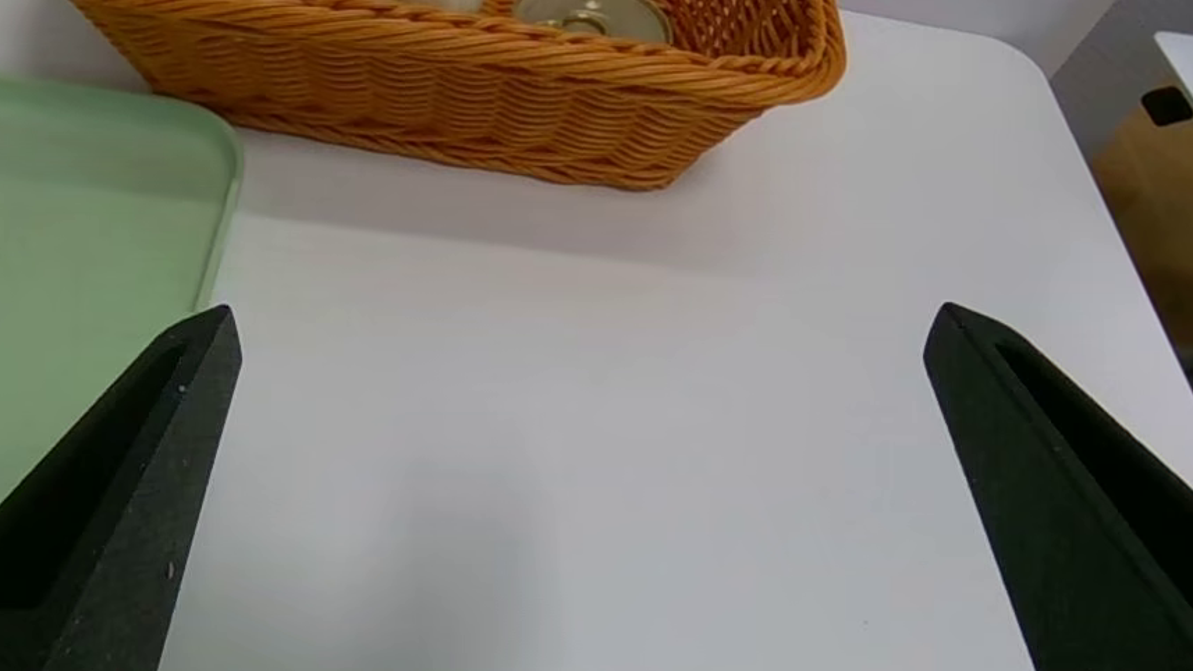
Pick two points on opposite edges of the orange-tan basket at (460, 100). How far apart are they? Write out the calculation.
Physical size ≈ 26.5 cm
Edge pixels: (99, 27), (840, 27)
Size in pixels = 840 - 99 = 741 px
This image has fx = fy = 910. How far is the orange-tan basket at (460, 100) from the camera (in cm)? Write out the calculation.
Depth = focal length × physical size / size in pixels = 910 × 26.5 / 741 = 32.5 cm
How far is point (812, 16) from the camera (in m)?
0.333
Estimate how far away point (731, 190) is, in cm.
40.6
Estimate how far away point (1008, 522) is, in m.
0.105
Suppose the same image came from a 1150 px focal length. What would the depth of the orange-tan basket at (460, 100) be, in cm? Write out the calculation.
Depth = focal length × physical size / size in pixels = 1150 × 26.5 / 741 = 41.1 cm
